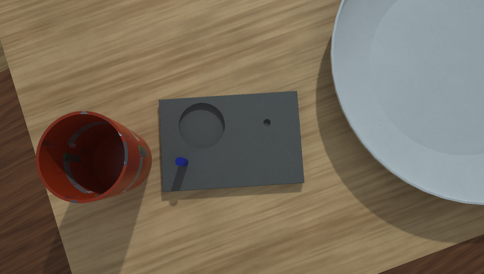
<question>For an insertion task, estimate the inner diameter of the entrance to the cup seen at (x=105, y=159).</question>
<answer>6.1 centimeters</answer>
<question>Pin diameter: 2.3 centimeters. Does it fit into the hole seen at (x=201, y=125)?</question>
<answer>yes</answer>
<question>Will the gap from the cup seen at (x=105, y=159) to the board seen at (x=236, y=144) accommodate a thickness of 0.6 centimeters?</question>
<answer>yes</answer>
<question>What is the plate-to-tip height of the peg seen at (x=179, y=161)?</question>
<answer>2.5 centimeters</answer>
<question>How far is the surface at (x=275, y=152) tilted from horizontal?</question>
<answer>0 deg</answer>
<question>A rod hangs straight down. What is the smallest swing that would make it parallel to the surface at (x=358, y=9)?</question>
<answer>63 deg</answer>
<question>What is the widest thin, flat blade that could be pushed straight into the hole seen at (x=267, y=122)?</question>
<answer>0.7 centimeters</answer>
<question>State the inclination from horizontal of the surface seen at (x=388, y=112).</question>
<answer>1 deg</answer>
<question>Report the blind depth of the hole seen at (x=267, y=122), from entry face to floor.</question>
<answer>0.3 centimeters</answer>
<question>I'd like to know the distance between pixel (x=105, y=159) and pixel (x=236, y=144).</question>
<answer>12.3 centimeters</answer>
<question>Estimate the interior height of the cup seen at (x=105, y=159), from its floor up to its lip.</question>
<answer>8.7 centimeters</answer>
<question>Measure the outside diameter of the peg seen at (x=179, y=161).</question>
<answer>0.8 centimeters</answer>
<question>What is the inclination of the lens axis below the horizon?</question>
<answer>84 deg</answer>
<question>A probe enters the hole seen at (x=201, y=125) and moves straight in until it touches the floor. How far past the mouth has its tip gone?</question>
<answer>0.5 centimeters</answer>
